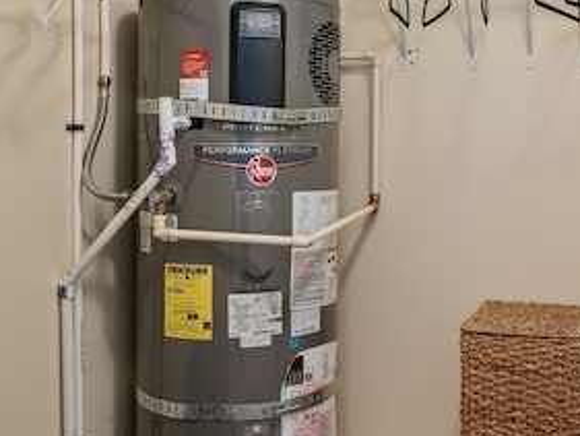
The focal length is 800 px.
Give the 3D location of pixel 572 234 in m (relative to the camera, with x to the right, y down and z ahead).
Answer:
(0.87, 0.05, 2.39)

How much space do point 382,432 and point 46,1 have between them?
1666 mm

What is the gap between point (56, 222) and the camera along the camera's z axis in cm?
222

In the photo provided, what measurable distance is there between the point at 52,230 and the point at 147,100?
16.4 inches

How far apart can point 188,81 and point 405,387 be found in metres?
1.22

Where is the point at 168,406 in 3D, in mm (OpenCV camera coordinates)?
(-313, 493, 2248)

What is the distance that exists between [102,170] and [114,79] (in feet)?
0.88

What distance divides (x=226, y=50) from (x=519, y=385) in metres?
1.17

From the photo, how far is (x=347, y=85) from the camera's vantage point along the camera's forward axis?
2.63 metres

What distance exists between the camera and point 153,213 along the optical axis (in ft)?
7.07

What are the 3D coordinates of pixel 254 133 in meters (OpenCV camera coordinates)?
(-0.09, -0.22, 2.12)

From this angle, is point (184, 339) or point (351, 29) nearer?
point (184, 339)

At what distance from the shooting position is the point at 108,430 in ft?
8.23

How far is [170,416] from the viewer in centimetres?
225

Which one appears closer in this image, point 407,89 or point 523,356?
point 523,356

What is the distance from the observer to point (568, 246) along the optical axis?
7.85ft

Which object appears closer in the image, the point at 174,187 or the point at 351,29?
the point at 174,187

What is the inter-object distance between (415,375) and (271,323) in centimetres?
66

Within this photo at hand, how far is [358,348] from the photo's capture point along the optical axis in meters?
2.69

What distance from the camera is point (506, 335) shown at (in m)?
2.08

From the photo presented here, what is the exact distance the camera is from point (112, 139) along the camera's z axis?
244 cm
